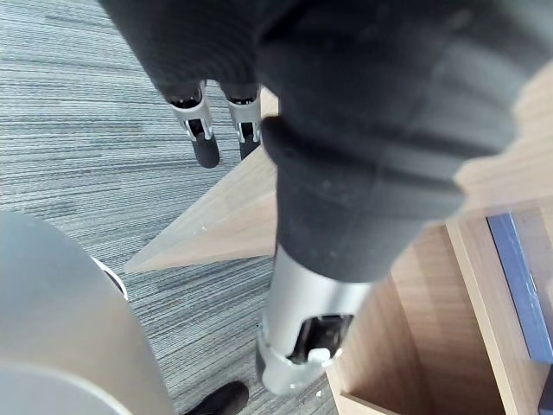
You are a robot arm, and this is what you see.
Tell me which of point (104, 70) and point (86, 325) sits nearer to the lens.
point (86, 325)
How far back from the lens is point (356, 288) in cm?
approx. 6.5 cm
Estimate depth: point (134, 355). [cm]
approx. 10.7 cm
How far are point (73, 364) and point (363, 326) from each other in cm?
approx. 84.6 cm
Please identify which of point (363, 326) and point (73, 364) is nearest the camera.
point (73, 364)
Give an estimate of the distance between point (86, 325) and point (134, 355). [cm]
approx. 2.4 cm
